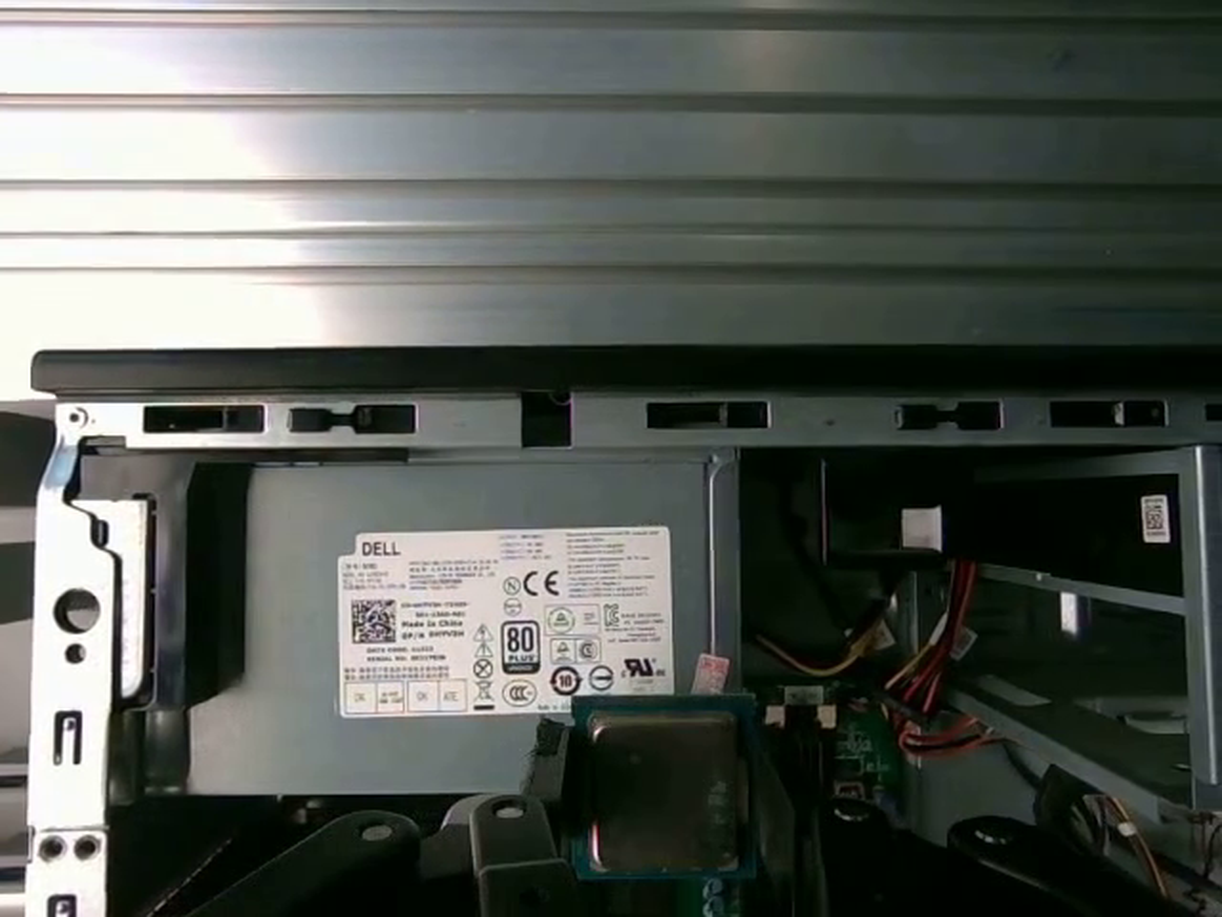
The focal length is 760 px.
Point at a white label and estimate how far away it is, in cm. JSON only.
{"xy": [516, 619], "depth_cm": 17.5}
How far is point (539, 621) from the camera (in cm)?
17.5
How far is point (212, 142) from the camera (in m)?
0.338
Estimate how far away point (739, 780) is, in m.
0.149
